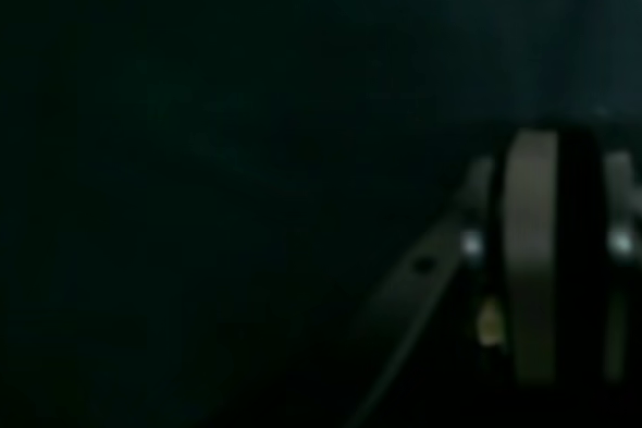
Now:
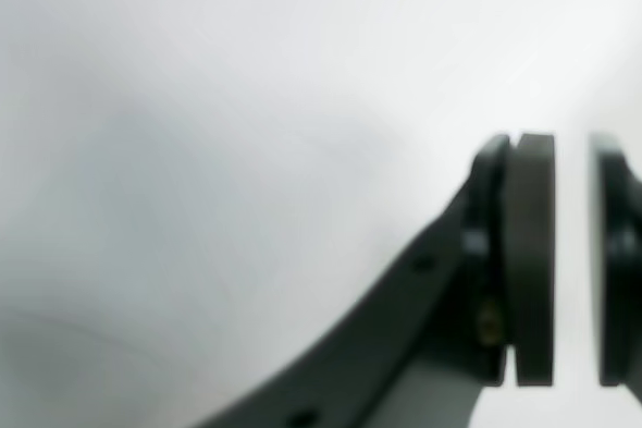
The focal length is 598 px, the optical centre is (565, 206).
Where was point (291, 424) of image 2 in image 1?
on the gripper
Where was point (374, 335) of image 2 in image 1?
on the gripper
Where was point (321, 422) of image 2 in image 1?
on the gripper
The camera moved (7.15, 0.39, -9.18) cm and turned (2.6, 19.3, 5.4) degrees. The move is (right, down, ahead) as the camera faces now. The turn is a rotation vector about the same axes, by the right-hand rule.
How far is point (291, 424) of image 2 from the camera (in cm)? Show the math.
Same point in image 1: it moves with the camera, so can't triangulate
Estimated depth ≈ 5.8 cm
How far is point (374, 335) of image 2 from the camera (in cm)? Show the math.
Same point in image 1: it moves with the camera, so can't triangulate
Estimated depth ≈ 6.9 cm
